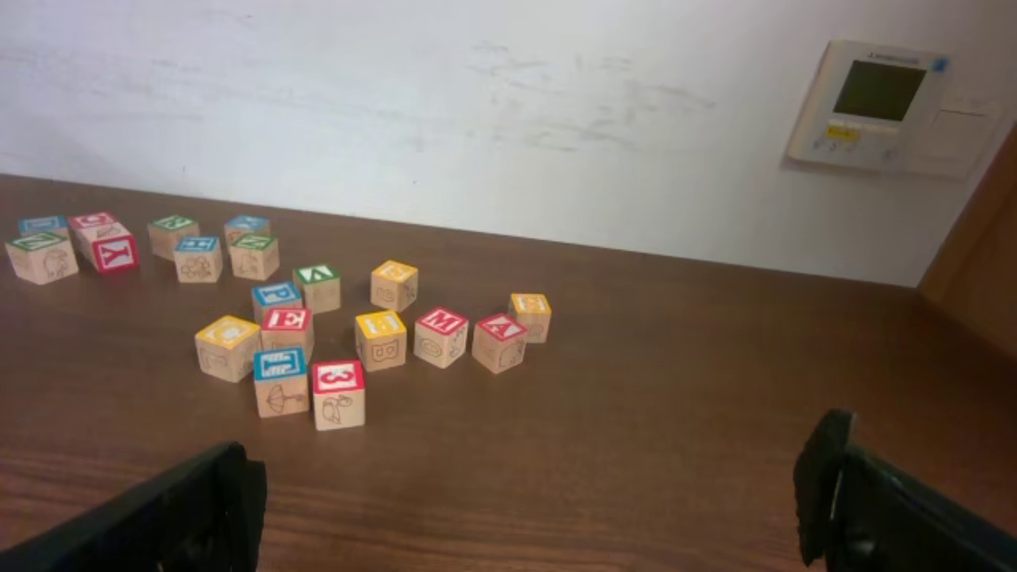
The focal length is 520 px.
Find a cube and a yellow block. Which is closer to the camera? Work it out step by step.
Cube: at (340, 390), depth ≈ 31.6 cm
Yellow block: at (378, 324), depth ≈ 38.2 cm
Depths: 31.6 < 38.2
Answer: cube
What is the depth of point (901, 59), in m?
0.530
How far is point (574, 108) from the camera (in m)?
0.560
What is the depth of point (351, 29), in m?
0.521
